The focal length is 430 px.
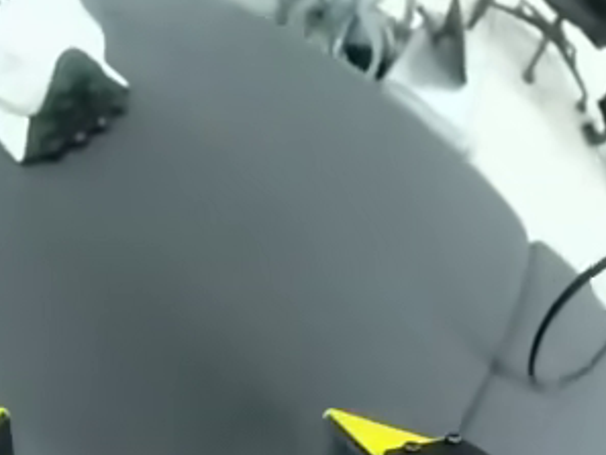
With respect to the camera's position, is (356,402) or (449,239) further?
(449,239)

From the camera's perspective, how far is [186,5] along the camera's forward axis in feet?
1.078

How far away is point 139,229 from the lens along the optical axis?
24.2 centimetres

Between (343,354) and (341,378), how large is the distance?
1.4cm

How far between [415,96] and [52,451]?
3.241 feet

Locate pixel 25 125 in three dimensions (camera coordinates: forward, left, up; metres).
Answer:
(0.216, 0.163, 0.066)

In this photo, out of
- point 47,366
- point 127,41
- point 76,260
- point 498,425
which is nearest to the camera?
point 47,366

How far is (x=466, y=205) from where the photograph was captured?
1.037 ft

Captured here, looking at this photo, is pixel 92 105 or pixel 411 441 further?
pixel 92 105

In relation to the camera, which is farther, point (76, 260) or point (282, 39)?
point (282, 39)

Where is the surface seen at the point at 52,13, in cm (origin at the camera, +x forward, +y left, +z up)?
(17.6, 12.0, 11.6)

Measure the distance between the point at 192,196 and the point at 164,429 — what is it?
0.139m

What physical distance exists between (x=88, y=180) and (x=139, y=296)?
0.084m

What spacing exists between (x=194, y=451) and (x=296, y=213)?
0.154m

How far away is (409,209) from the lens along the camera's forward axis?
11.75 inches

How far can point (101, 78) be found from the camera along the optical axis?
227mm

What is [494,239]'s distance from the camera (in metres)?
0.313

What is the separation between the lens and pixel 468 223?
310 millimetres

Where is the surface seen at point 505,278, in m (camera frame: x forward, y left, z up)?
(0.302, -0.157, -0.034)

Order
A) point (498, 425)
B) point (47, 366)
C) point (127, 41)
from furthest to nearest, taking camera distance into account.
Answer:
point (127, 41)
point (498, 425)
point (47, 366)

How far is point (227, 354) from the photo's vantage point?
0.228 m

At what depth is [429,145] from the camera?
32.8cm

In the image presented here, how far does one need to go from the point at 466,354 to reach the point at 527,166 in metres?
1.479
